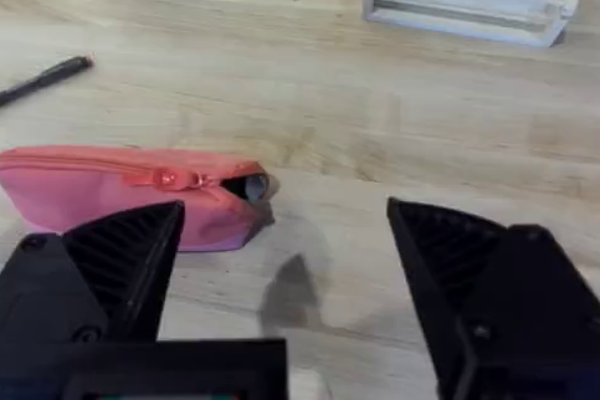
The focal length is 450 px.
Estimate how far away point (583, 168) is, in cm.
39.7
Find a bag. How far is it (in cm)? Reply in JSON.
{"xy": [126, 195], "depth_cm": 35.6}
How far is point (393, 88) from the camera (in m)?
0.44
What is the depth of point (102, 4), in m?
0.52
